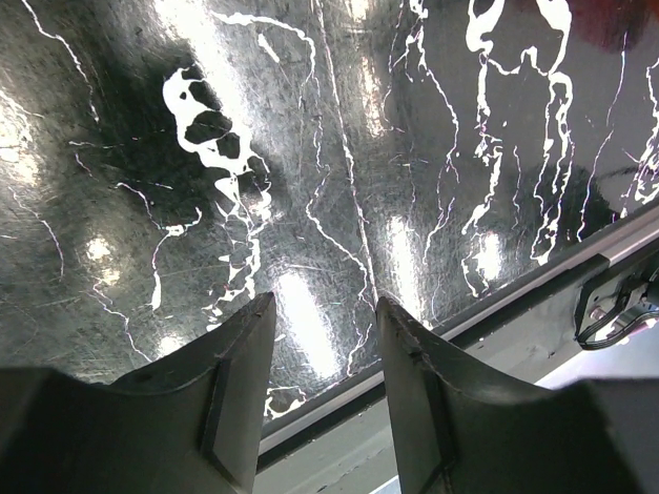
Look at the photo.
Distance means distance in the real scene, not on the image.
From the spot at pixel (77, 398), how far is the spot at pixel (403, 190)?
18.4 centimeters
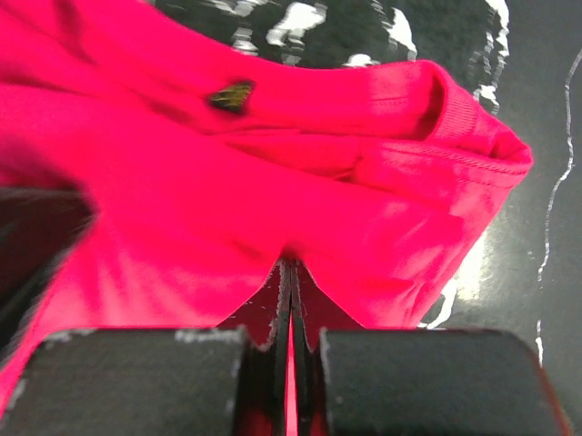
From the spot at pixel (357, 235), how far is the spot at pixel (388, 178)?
2.6 centimeters
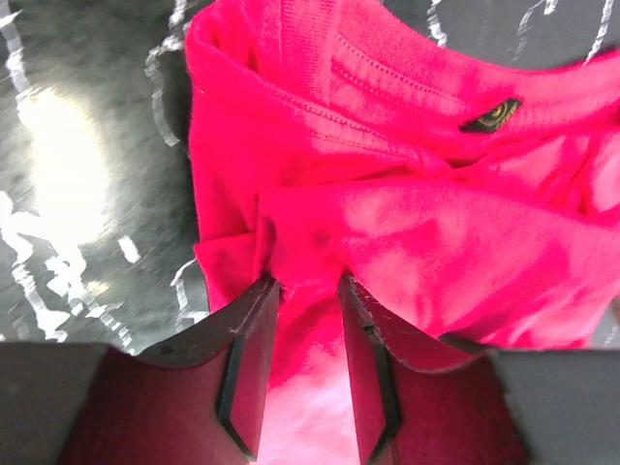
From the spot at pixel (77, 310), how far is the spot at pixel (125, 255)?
2.8 centimeters
